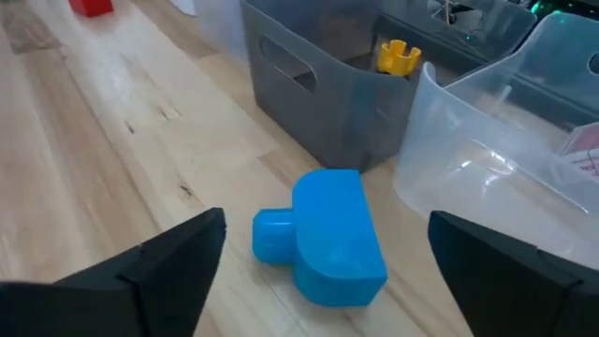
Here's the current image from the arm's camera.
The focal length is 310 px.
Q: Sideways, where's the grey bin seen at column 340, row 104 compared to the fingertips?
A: 12mm right
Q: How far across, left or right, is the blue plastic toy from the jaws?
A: 3mm left
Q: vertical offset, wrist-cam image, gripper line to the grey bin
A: 31mm up
